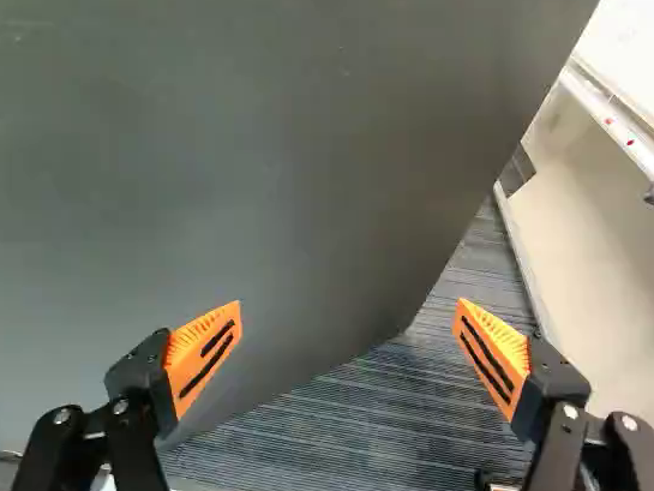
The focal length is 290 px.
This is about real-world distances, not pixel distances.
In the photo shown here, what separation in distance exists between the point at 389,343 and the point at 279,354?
0.47m

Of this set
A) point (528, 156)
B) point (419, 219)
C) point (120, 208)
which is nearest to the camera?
point (120, 208)

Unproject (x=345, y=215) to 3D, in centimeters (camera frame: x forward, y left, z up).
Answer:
(41.5, -2.7, 4.5)

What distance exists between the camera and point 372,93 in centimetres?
29.1

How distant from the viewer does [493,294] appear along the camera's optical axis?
1144 millimetres

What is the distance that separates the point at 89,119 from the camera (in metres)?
0.21

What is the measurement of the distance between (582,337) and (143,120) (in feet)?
4.09

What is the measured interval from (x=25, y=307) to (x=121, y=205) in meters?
0.16

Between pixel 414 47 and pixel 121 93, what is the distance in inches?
10.13

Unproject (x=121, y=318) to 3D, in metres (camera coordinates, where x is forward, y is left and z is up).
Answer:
(0.373, 0.260, -0.092)

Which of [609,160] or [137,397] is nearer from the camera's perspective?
[137,397]

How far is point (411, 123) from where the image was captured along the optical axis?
343 mm

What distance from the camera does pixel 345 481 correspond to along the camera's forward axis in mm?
761

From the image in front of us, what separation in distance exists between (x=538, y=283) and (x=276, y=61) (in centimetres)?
128.7

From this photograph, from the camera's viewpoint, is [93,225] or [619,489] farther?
[93,225]

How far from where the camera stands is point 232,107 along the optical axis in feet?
0.81

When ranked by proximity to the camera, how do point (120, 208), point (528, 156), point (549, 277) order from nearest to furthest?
point (120, 208)
point (549, 277)
point (528, 156)

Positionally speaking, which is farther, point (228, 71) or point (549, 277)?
point (549, 277)

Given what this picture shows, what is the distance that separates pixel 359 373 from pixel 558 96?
1728mm

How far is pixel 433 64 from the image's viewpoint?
296 millimetres

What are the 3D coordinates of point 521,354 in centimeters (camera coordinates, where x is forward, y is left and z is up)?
(12.4, -8.7, -4.9)

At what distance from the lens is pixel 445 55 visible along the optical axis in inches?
11.60

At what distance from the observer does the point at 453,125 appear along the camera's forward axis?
0.38m
